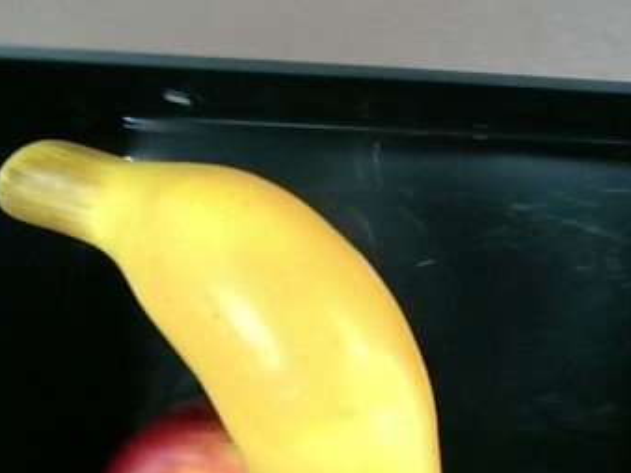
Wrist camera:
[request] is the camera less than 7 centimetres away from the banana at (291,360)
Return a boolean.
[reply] False
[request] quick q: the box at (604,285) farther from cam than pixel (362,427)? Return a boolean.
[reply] True
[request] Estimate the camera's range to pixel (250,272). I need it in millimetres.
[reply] 129
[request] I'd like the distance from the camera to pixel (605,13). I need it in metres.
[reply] 0.316
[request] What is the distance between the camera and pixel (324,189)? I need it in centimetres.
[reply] 32.8
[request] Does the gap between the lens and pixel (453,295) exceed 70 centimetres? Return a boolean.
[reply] False
